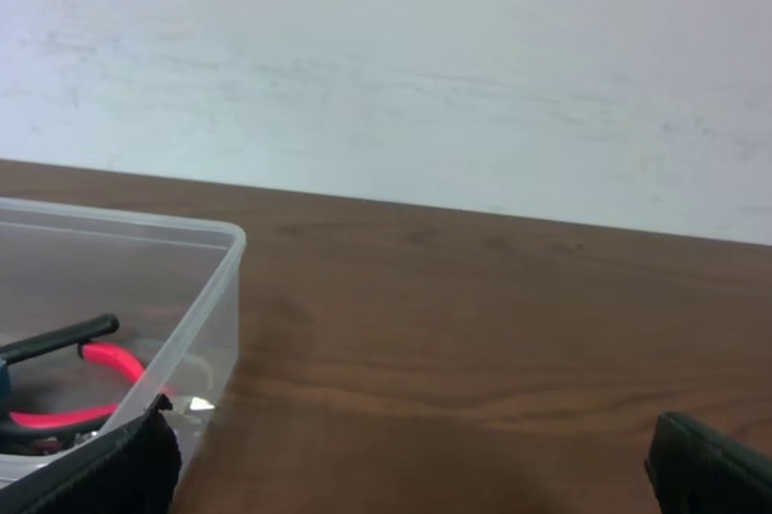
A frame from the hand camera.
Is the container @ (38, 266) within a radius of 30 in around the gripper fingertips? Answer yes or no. Yes.
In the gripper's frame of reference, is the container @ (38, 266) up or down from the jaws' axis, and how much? Down by 2.4 in.
